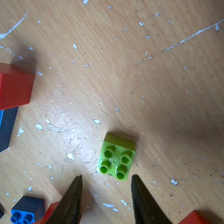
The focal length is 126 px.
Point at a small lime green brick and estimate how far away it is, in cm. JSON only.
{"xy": [115, 157], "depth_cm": 11.8}
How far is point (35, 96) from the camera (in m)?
0.14
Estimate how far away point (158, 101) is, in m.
0.12
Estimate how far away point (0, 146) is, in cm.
14.3
